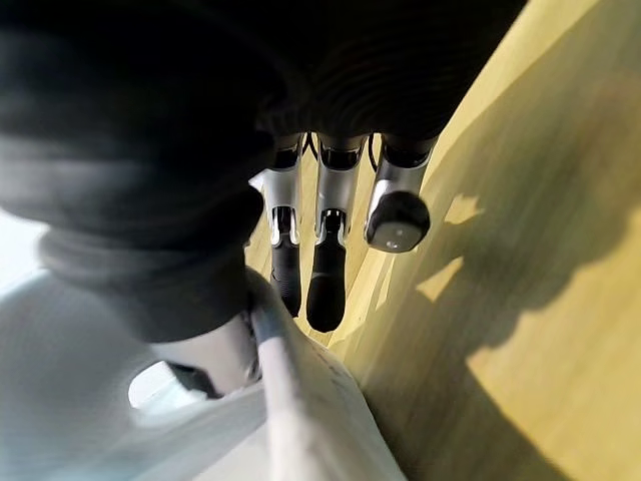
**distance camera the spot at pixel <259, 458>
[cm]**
7.3 cm

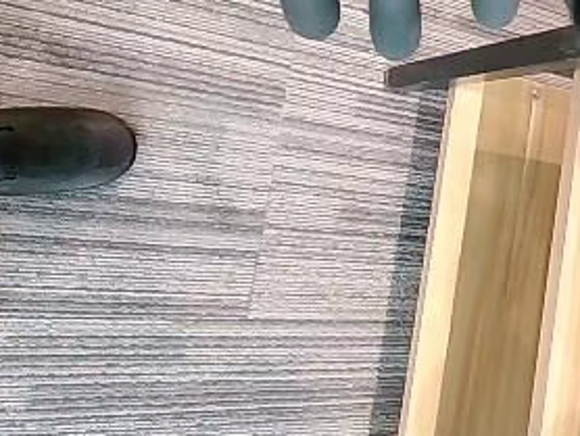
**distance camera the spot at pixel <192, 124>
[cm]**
57.2 cm

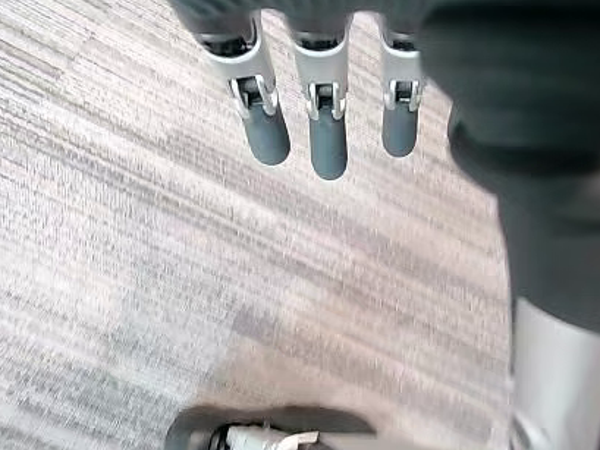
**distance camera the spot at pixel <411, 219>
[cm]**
48.4 cm

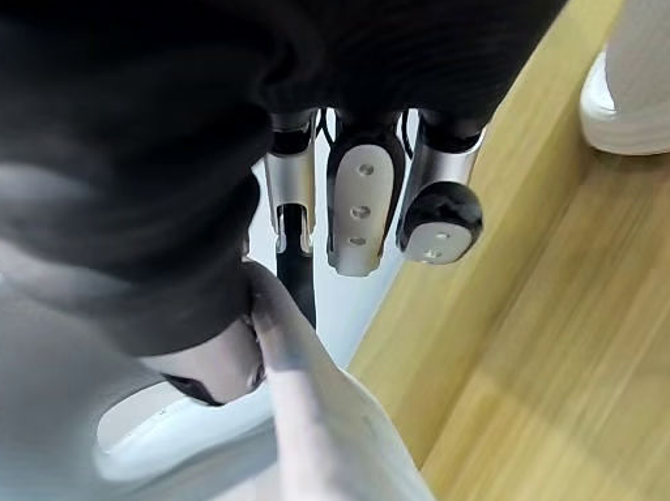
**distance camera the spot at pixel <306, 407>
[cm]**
7.4 cm

